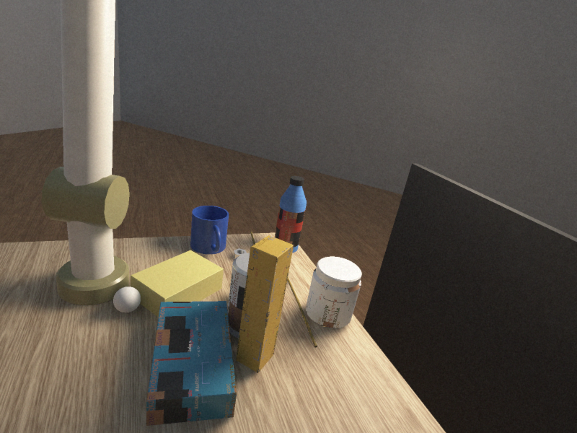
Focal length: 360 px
Input: For the mug at pixel (209,229) and the box at pixel (177,281), which is farther from the camera?
Output: mug
Input: Please tell me whether the spot at pixel (402,330) or the spot at pixel (252,195) is farther from the camera.
Output: spot at pixel (252,195)
Input: From the camera's viewpoint, is the spot at pixel (160,322) closer in than the spot at pixel (174,265)? Write 1 for yes and 0 for no.
Output: 1
Input: Estimate how far the mug at pixel (209,229) lies from the spot at pixel (99,219) in the physical scene. Give it in mm. Leave out the unit.
Output: 249
Input: So how far away from us is the ball at pixel (127,299) in this picture, in mm? Leave out the unit.
Output: 554
Input: How far does the spot at pixel (31,334) lie from the point of view of this shot, in mm? Leave out the unit.
Output: 506
Input: Quick sanity check: the spot at pixel (262,374) more than 900 mm out from the camera? Write 1 for yes and 0 for no.
Output: 0
Input: I'd like the distance from the camera to the spot at pixel (99,219). Give it in mm. Leave out the unit.
Output: 523
